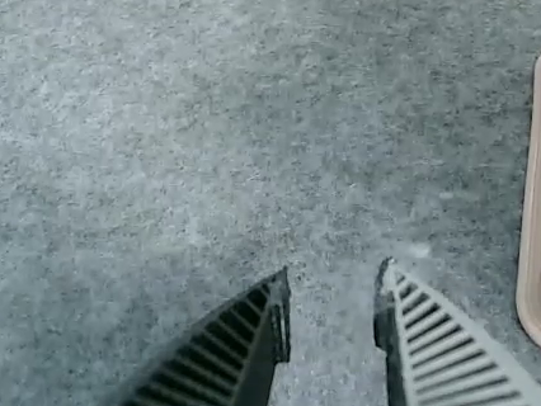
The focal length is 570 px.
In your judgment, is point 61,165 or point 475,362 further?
point 61,165

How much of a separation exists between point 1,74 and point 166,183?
0.112m

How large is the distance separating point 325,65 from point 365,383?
0.472ft

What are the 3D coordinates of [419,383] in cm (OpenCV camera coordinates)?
(2.4, 2.9, 9.1)

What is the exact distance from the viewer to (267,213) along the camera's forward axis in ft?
0.742

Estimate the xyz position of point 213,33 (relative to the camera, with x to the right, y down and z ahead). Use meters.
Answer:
(-0.027, -0.083, 0.283)

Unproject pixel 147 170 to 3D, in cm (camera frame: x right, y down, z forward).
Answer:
(-5.1, -1.4, 24.6)

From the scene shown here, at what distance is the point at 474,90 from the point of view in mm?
242

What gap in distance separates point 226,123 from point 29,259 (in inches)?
3.75

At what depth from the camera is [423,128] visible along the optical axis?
0.235 m

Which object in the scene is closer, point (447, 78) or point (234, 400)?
point (234, 400)

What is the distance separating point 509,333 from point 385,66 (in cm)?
12.9

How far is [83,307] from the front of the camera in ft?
0.714

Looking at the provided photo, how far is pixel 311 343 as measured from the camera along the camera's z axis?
0.197 metres

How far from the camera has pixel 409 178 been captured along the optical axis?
8.82 inches

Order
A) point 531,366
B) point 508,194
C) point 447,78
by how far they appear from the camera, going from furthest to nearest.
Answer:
1. point 447,78
2. point 508,194
3. point 531,366

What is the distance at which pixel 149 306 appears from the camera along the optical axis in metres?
0.214

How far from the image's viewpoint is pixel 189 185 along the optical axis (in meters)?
0.239

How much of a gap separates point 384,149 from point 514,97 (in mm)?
62

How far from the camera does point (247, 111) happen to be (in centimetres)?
25.5

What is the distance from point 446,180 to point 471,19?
92 mm

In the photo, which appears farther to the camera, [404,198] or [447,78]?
[447,78]

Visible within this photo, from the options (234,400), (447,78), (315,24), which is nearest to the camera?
(234,400)
